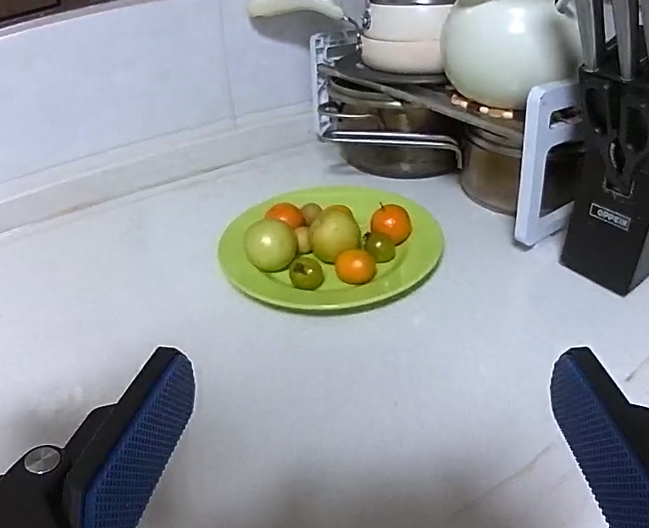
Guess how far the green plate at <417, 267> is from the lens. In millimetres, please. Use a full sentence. From the viewpoint of this photo, the green plate at <417, 267> is 470 millimetres away.
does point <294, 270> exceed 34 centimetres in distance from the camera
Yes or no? yes
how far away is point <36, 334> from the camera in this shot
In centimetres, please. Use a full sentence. The range from the camera to point <36, 334> is 44.3 centimetres.
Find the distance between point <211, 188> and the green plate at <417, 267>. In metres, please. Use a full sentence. A string stretched from point <211, 188> to the green plate at <417, 267> would measure 0.329 metres.
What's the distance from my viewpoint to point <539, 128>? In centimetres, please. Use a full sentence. The depth of point <539, 128> is 42.0 centimetres.
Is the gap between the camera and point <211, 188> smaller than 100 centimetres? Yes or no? yes
